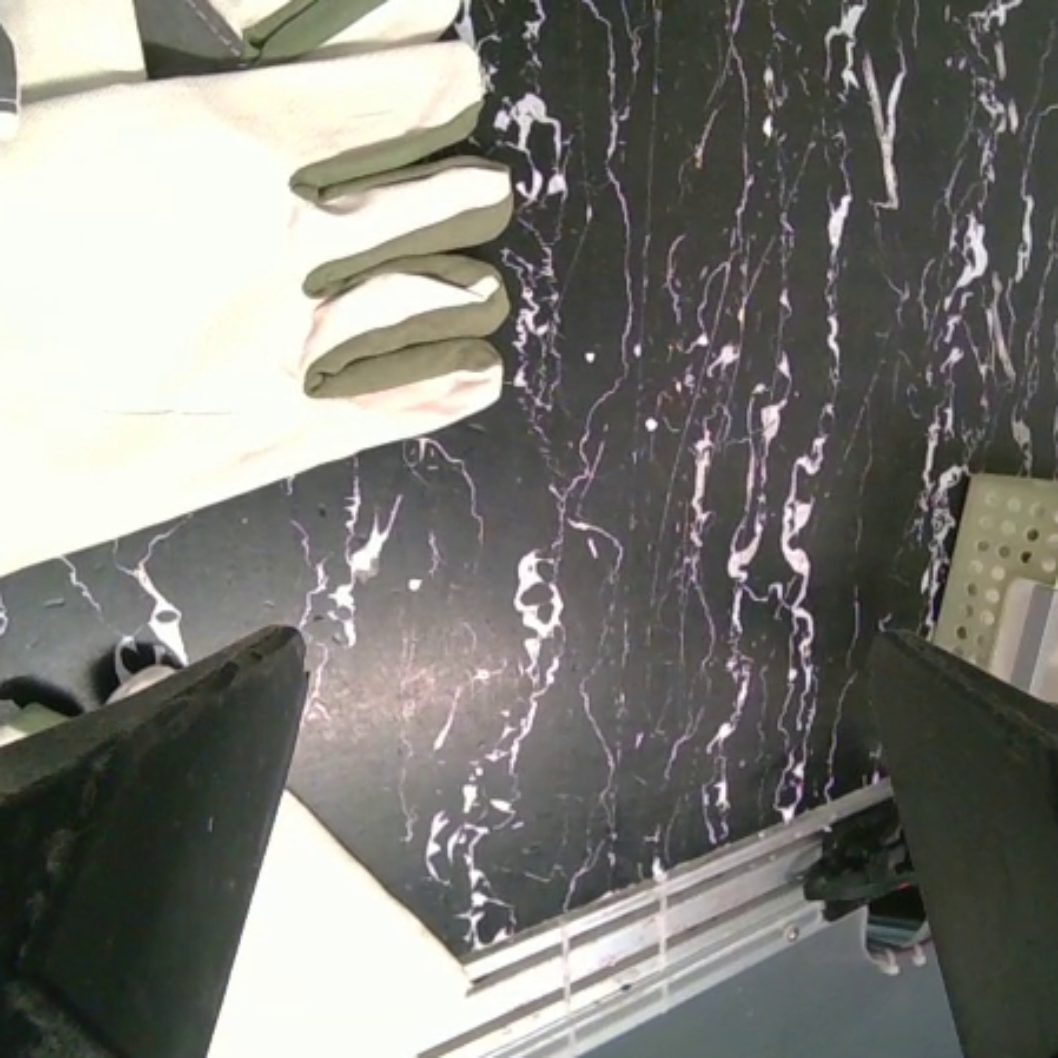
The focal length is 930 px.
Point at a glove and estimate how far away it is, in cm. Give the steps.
Location: (107, 309)
Endpoints: (102, 89), (208, 502)
Size in pixels = sqrt((208 - 102)**2 + (502 - 89)**2) = 426 px
Physical size ~ 13.1 cm
Depth = focal length * physical size / size in pixels = 930 * 13.1 / 426 = 28.6 cm
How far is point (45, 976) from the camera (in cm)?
8.0
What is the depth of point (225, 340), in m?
0.310
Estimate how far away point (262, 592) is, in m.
0.352
